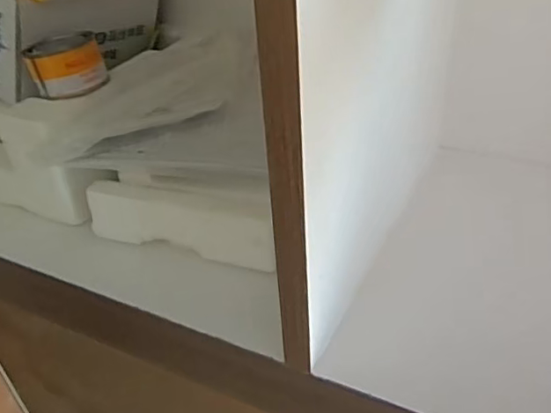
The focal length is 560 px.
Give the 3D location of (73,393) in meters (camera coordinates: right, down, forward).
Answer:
(-0.332, 0.309, 0.899)

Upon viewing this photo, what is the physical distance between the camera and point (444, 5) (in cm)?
55.2

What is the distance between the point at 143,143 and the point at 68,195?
100 mm

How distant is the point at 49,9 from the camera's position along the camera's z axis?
56.2cm

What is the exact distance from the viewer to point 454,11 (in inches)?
23.20

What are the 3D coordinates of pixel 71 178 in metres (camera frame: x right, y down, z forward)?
(-0.200, -0.026, 0.548)

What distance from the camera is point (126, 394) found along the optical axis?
84.0 cm

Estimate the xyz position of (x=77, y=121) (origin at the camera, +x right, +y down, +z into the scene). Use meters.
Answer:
(-0.187, -0.078, 0.530)

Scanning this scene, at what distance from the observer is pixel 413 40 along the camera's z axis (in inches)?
19.23

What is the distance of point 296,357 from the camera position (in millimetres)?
408

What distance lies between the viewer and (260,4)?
0.269 meters

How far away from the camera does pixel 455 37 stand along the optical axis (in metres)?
0.612

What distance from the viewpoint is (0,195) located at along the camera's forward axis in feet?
2.034
